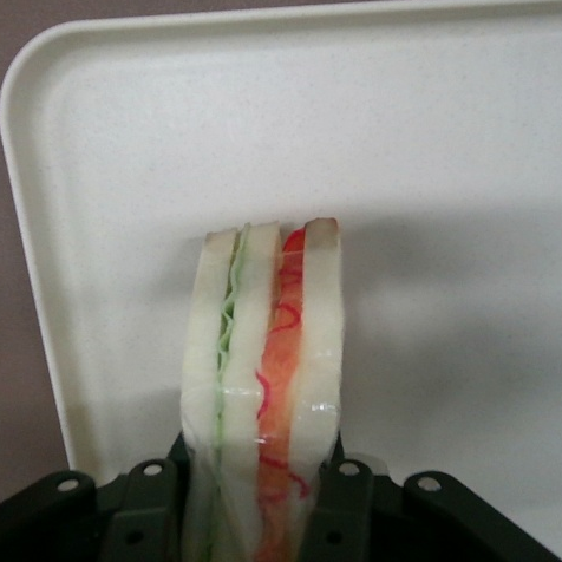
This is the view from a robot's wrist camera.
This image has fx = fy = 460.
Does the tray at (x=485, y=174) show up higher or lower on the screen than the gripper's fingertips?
Higher
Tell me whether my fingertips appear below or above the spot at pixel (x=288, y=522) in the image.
Above
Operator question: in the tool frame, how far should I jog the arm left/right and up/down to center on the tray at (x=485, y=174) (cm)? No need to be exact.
Right: 8 cm; up: 9 cm
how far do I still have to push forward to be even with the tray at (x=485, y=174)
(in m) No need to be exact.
~0.03 m
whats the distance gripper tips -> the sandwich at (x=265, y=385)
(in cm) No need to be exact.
~5 cm
